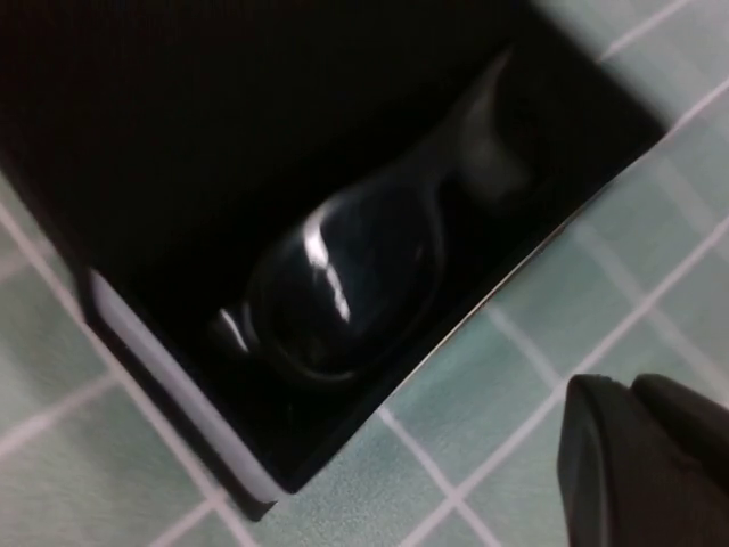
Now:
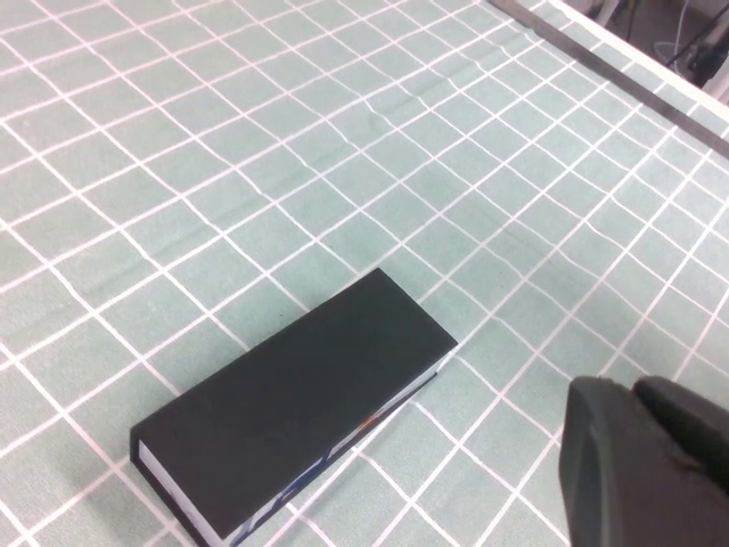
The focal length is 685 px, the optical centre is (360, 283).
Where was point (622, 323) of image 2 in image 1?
out of view
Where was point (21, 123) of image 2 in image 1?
out of view
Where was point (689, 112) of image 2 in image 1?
out of view
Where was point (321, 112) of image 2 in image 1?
out of view
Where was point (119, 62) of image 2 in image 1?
out of view
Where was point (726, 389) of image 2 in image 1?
out of view
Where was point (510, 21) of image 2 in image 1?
out of view
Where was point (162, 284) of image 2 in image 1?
out of view
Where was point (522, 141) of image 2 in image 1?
out of view
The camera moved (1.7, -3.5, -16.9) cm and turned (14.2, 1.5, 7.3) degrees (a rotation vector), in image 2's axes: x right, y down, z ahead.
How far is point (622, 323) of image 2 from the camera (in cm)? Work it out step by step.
Same point in image 1: out of view, so can't triangulate
Estimated depth ≈ 43.8 cm
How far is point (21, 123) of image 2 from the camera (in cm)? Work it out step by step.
Same point in image 1: out of view, so can't triangulate
Estimated depth ≈ 45.5 cm
